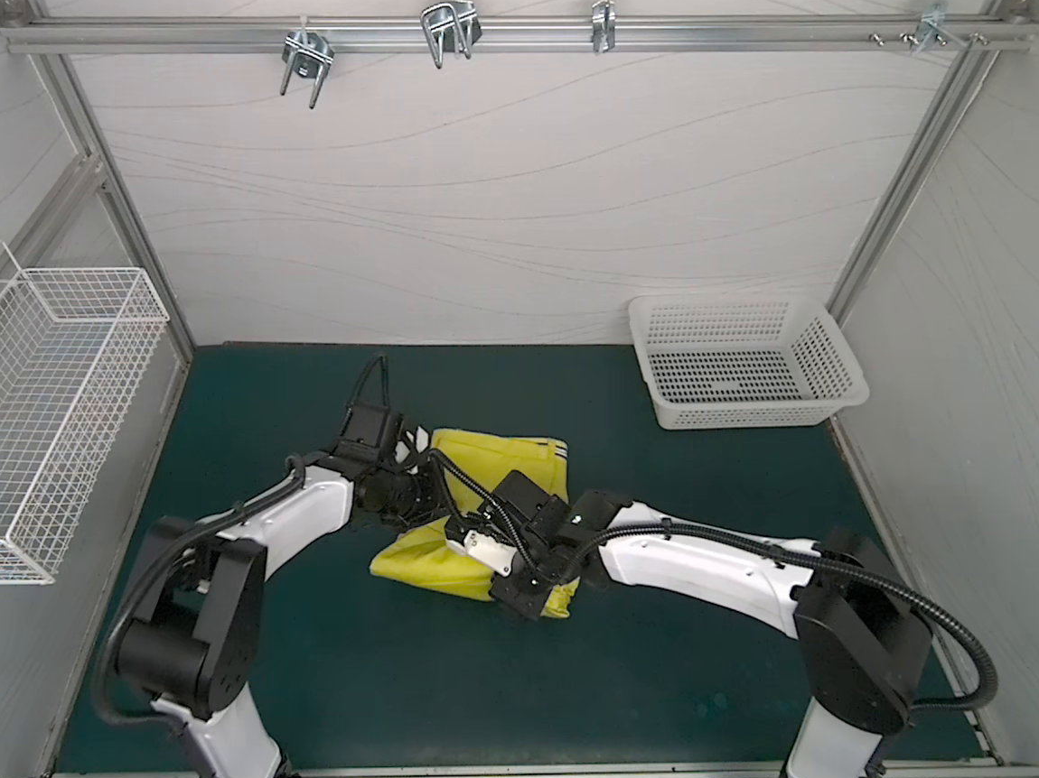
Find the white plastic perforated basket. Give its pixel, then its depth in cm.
(766, 360), 122.0 cm
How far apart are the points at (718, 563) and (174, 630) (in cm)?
42.3
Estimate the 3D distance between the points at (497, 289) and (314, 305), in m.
0.327
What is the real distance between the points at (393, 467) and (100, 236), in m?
0.597
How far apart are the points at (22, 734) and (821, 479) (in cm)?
117.9
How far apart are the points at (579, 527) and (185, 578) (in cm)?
34.7
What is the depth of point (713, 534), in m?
0.553
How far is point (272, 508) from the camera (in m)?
0.572
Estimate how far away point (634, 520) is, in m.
0.613
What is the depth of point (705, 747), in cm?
81.5
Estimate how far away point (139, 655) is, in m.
0.489
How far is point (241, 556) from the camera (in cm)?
49.2
